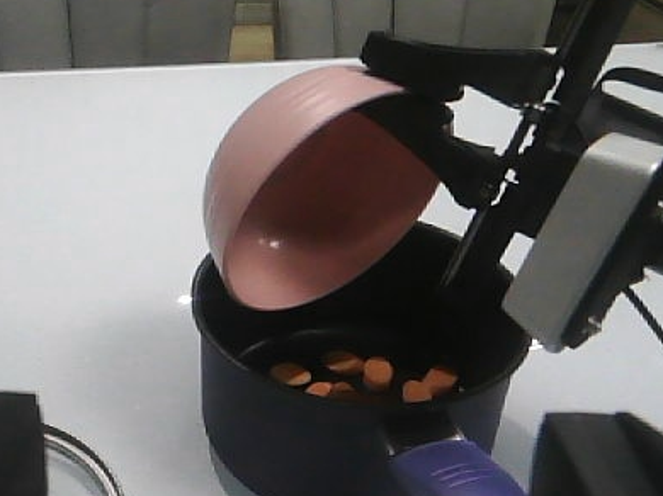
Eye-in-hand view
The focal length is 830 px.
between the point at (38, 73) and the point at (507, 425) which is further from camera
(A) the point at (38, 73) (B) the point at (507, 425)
(A)
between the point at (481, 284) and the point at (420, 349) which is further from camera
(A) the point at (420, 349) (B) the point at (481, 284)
(A)
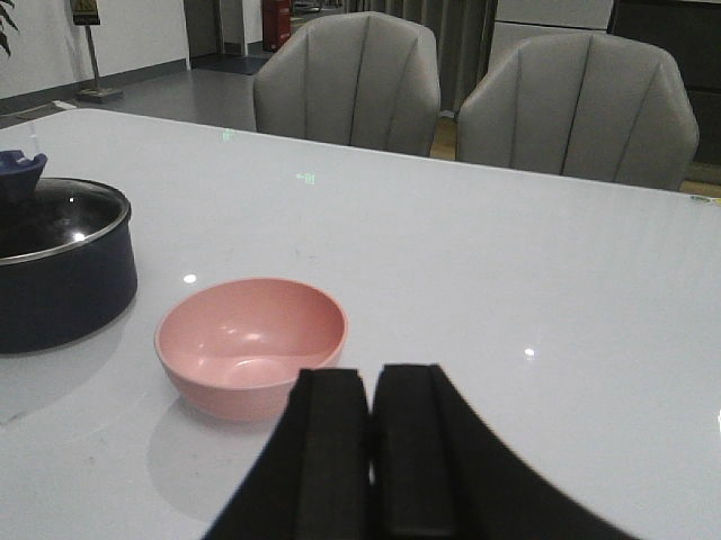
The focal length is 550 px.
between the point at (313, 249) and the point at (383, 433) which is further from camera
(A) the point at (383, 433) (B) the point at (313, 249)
(B)
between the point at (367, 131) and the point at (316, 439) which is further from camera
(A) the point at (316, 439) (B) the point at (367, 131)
(B)
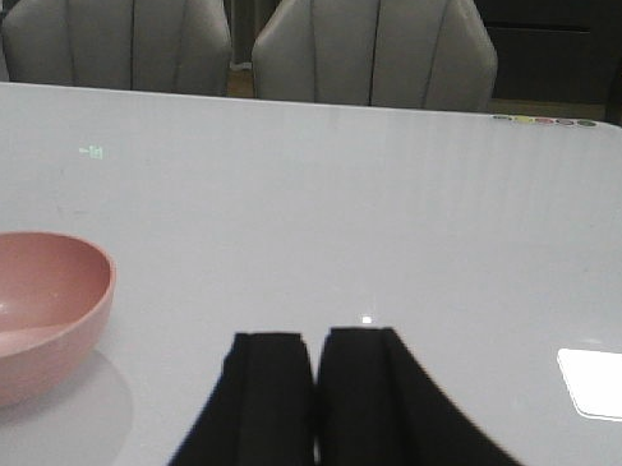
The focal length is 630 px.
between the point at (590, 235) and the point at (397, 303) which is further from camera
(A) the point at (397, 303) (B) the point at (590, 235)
(B)
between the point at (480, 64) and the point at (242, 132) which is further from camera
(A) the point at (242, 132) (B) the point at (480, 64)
(B)
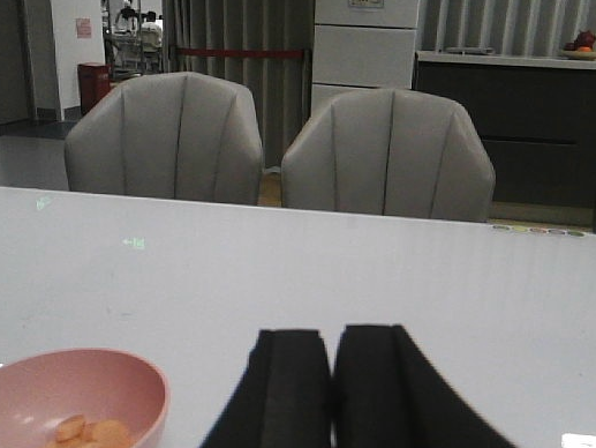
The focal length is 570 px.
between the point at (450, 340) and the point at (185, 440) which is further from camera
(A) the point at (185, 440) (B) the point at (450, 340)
(B)
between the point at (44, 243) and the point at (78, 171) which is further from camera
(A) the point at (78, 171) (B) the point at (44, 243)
(A)
